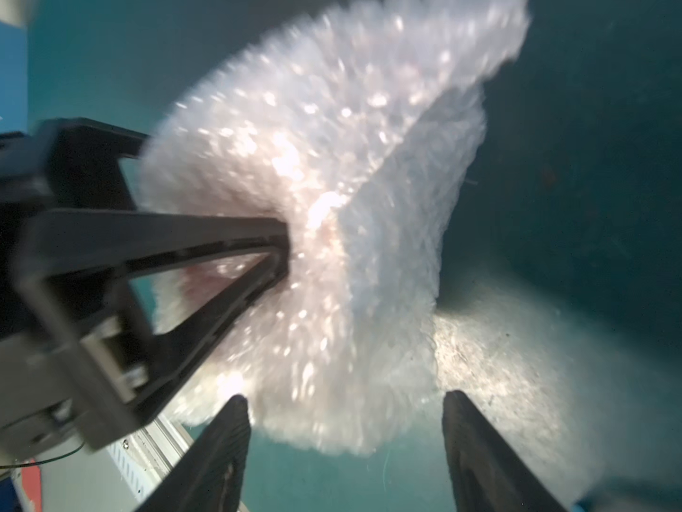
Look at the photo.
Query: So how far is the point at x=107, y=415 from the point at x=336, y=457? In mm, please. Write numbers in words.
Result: One hundred forty-five millimetres
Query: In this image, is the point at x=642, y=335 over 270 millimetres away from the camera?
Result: No
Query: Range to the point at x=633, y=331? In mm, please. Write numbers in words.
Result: One hundred twenty millimetres
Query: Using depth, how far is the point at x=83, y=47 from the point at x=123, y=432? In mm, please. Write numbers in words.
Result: Four hundred ten millimetres
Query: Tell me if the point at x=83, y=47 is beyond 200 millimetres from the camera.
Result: Yes
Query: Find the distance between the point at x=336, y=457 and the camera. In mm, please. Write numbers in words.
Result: Two hundred one millimetres
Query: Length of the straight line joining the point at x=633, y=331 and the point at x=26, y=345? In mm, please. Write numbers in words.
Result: One hundred ninety-one millimetres
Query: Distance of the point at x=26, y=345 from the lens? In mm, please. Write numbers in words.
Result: Seventy-eight millimetres
